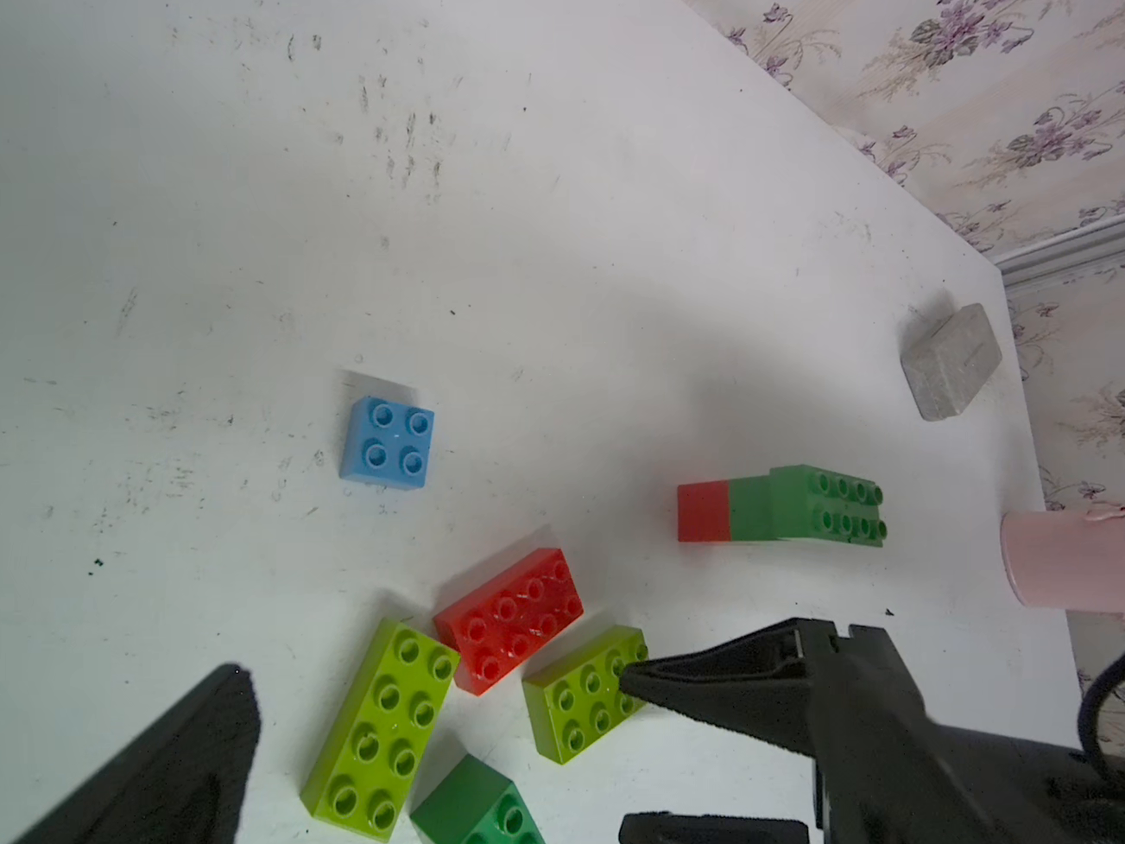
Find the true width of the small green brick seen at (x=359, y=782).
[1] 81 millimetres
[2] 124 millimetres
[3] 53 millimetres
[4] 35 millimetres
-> 4
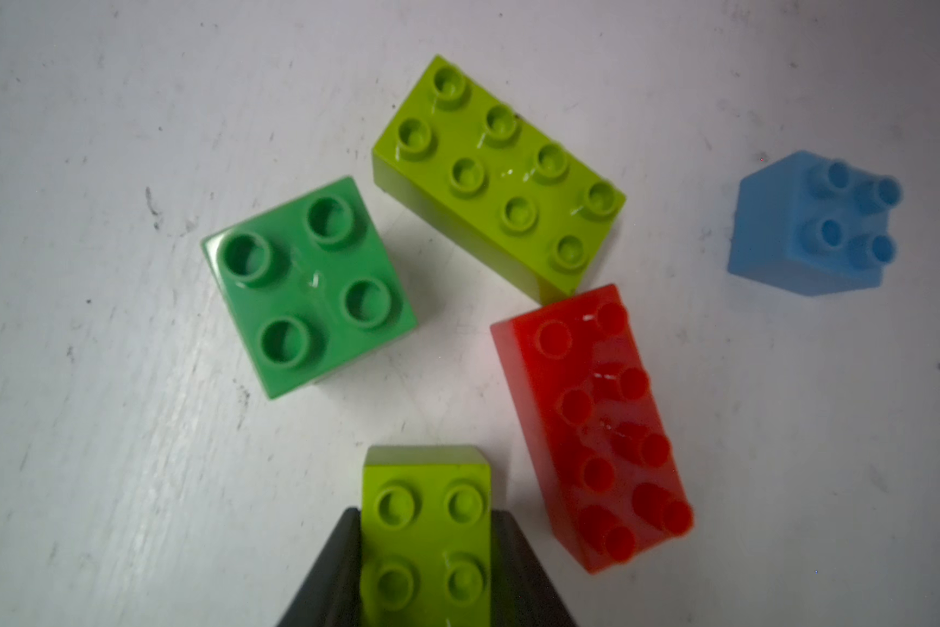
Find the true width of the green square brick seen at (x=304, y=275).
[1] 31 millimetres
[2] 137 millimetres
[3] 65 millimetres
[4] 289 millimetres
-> 1
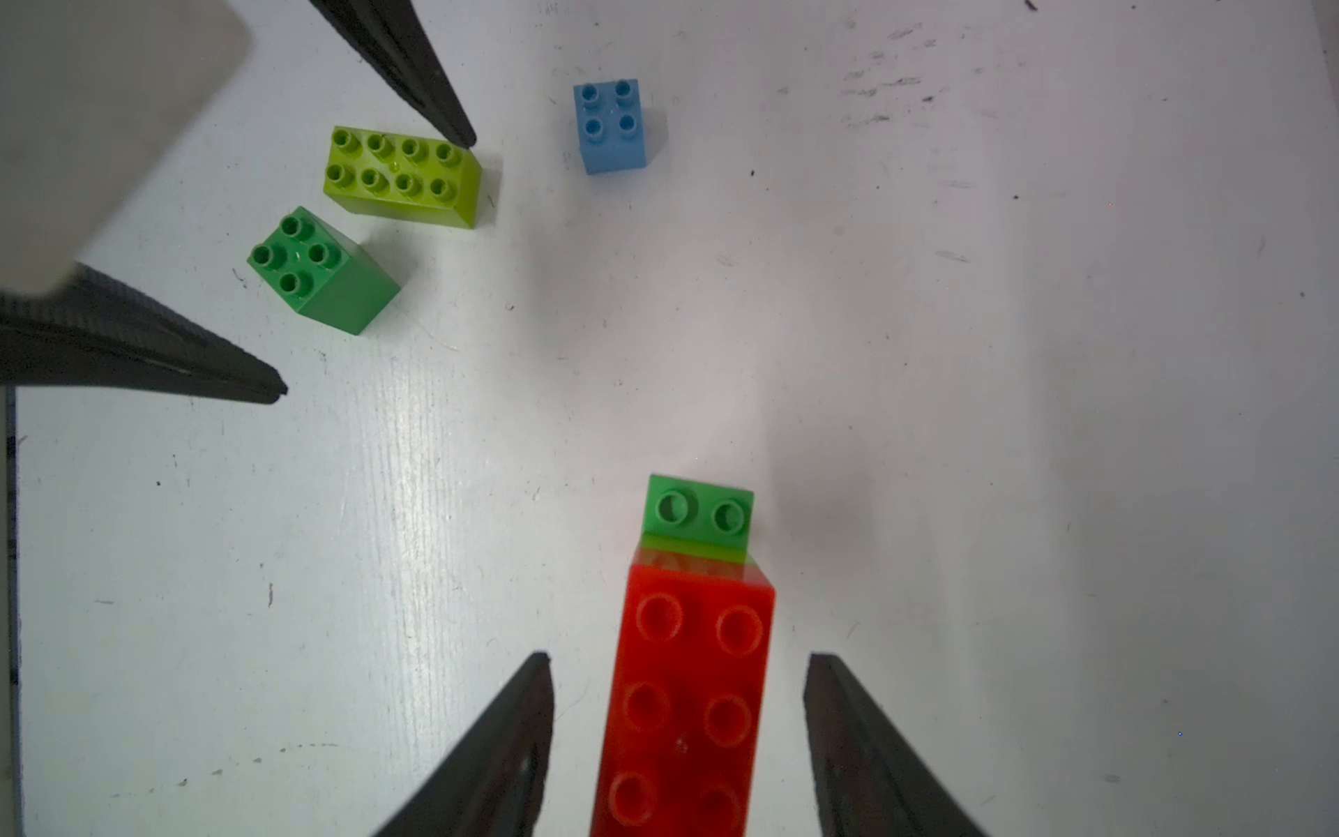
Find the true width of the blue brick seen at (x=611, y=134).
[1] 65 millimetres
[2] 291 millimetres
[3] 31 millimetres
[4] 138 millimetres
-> 3
